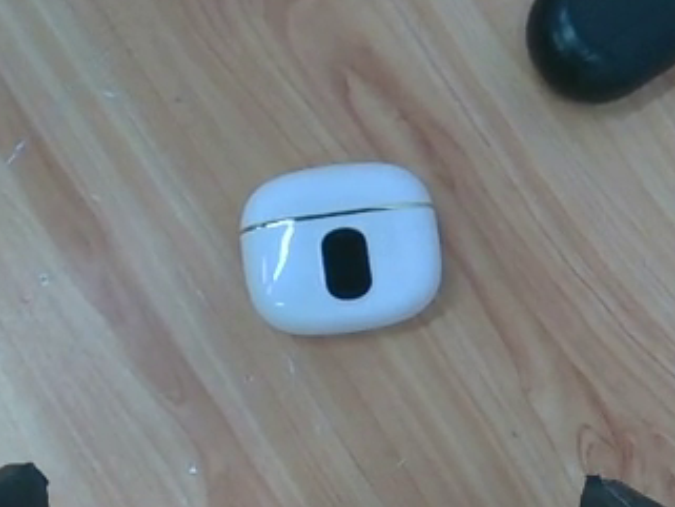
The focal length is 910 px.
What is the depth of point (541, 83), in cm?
26.6
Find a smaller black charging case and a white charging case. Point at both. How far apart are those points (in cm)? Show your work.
Smaller black charging case: at (640, 3), depth ≈ 24.4 cm
White charging case: at (337, 224), depth ≈ 23.7 cm
Offset across the image ≈ 10.3 cm
Depth offset = 24.4 − 23.7 = 0.7 cm
Total distance = √(offset across the image² + depth offset²) = √(10.3² + 0.7²) = 10.3 cm
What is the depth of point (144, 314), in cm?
25.8
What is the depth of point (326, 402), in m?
0.260
